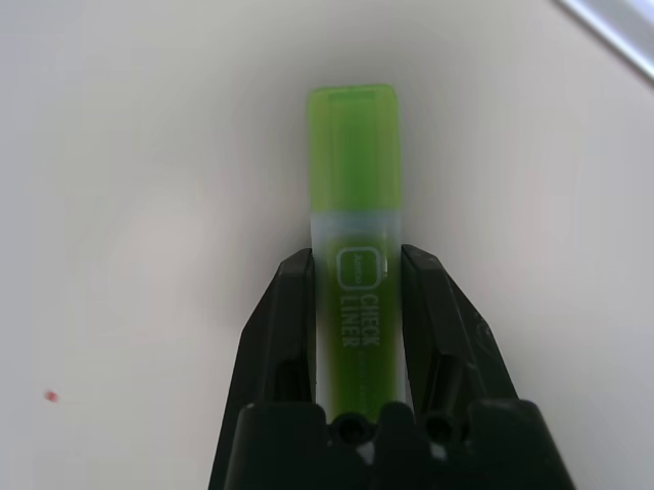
Out of the light-green plastic highlighter at pixel (355, 204) and the spot at pixel (457, 276), which is closer in?
light-green plastic highlighter at pixel (355, 204)

Which has the lower depth value, the spot at pixel (222, 466) or the spot at pixel (368, 401)?
spot at pixel (222, 466)

distance from the spot at pixel (13, 411) to the light-green plastic highlighter at pixel (355, 204) in metres? Number only.
0.173

What's the depth of the spot at pixel (31, 332) in this frame in metres? Number only.
0.167

Please tell me the depth of the spot at pixel (499, 245) as seen from the camera. (Unit: metres) Number only.
0.133

Looking at this photo, would you say the spot at pixel (635, 34) is nearer to the camera than the spot at pixel (13, 411)?
yes

